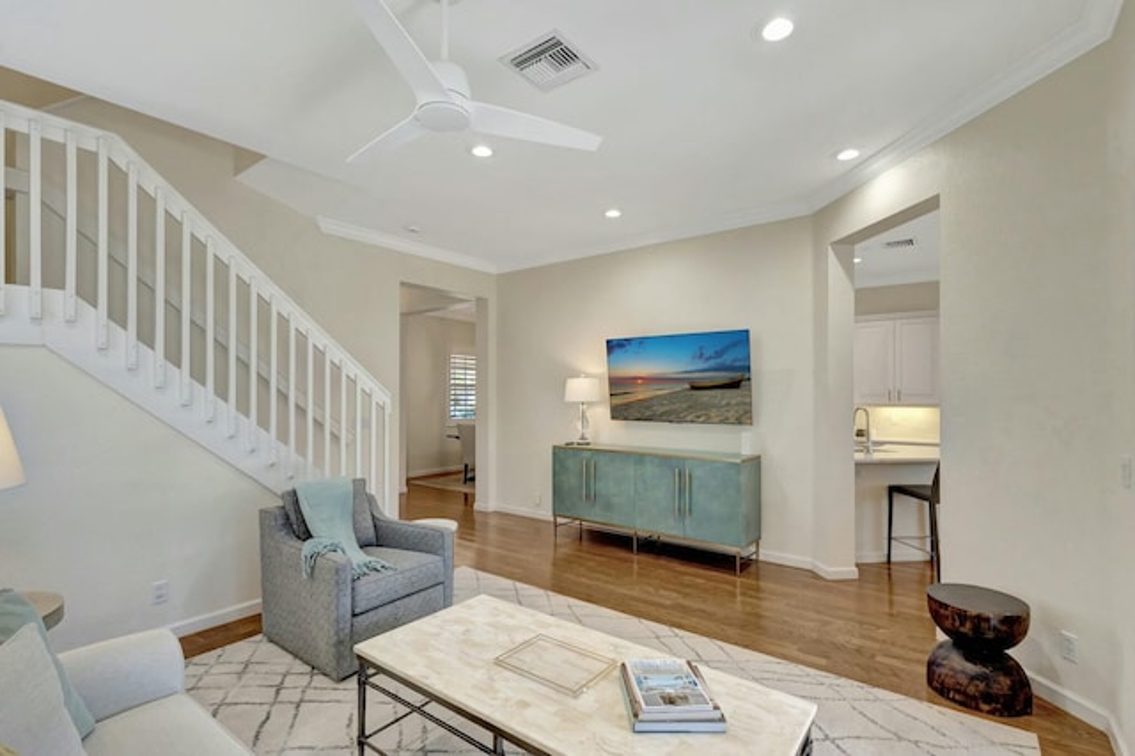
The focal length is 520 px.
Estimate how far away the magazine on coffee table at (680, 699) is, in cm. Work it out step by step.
Opposite edges: (628, 705), (720, 706)
Real size: about 26.6 cm
Size in the image = sqrt((720 - 628)^2 + (706 - 705)^2) = 92 px
Depth = focal length * real size / size in the image = 520 * 26.6 / 92 = 150.3 cm
